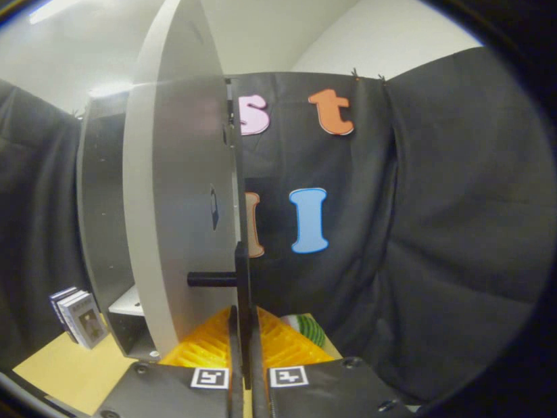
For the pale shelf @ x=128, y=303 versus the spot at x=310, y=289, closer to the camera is the pale shelf @ x=128, y=303.
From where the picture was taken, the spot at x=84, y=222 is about 34 centimeters away.
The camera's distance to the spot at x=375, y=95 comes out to 90 centimeters.
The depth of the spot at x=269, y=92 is 87 centimeters.
